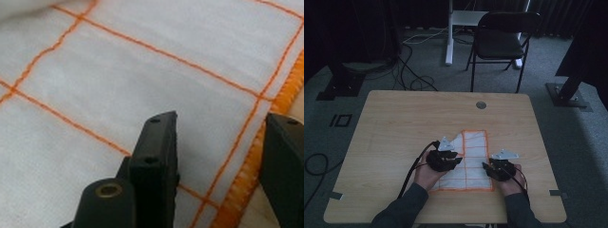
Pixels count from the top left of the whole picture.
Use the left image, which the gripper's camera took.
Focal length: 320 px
viewer distance to the cloth at (97,61)	14 cm
viewer distance to pixel (278,9)	15 cm
depth at pixel (224,168)	11 cm
